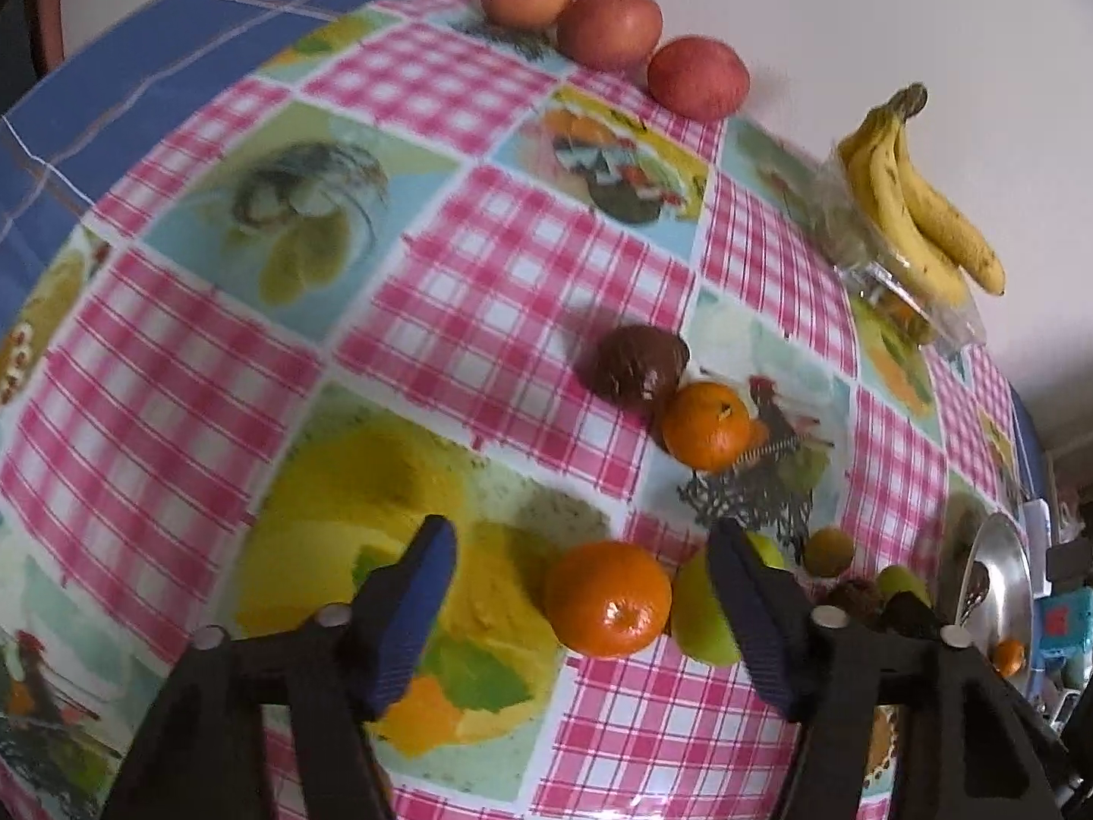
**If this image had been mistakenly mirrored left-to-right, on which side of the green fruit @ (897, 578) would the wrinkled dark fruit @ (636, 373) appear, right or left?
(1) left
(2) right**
2

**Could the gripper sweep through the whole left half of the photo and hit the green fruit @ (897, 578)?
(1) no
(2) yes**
1

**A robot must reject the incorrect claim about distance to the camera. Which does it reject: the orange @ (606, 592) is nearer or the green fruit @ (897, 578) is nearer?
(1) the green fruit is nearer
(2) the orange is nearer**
1

